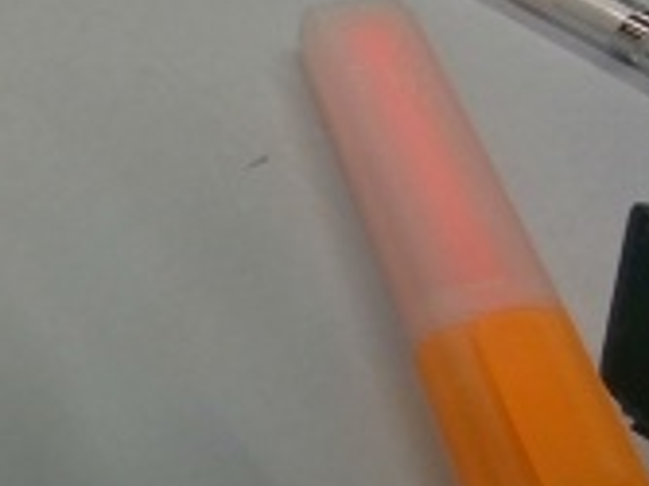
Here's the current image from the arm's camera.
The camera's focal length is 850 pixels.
(1) in the picture how much farther away pixel (522, 52) is than pixel (242, 281)
Report lengths in inches. Leave out the unit.
Solution: 1.6
(2) in the picture how much farther away pixel (530, 176) is than pixel (33, 254)
Report lengths in inches. Leave out the unit.
Solution: 1.0
(3) What's the depth of pixel (13, 196) in this frame, in inches? Leave out the unit.
Solution: 6.7
(4) does pixel (17, 106) sit further than 5.3 inches away from the lens
Solution: Yes.
